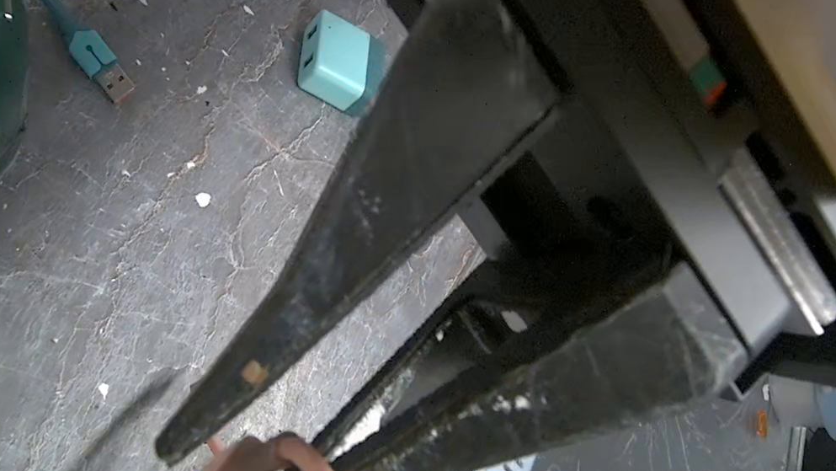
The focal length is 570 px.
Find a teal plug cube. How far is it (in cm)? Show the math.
Position in the image: (344, 56)
Edge pixels: (320, 99), (359, 27)
Size in the image = sqrt((359 - 320)^2 + (99 - 27)^2) = 82 px
Real size: about 4.6 cm
Depth = focal length * real size / size in the image = 570 * 4.6 / 82 = 32.0 cm
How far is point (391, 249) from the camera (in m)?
0.096
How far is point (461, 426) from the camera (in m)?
0.101
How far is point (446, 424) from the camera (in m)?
0.102
